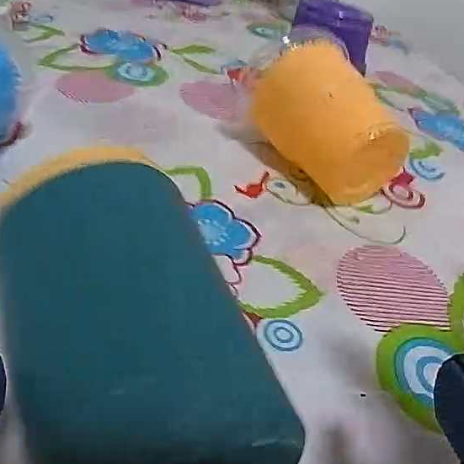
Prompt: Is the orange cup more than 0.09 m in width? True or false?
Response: false

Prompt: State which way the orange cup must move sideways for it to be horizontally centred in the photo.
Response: left

